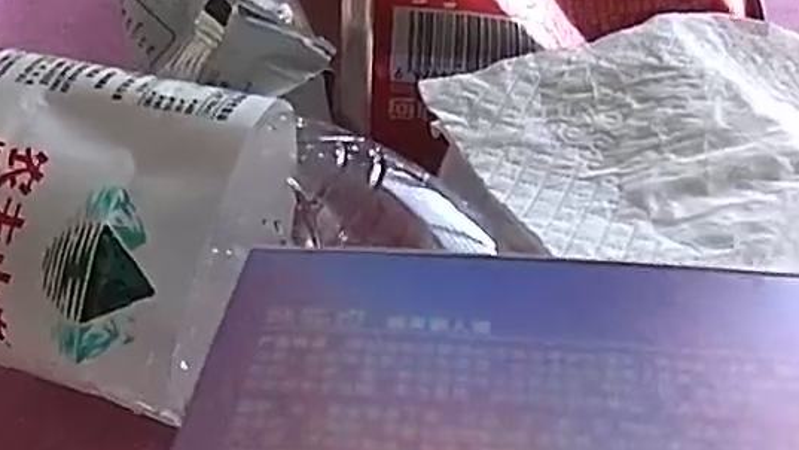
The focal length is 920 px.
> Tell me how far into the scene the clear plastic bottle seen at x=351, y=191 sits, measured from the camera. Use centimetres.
16.4 centimeters
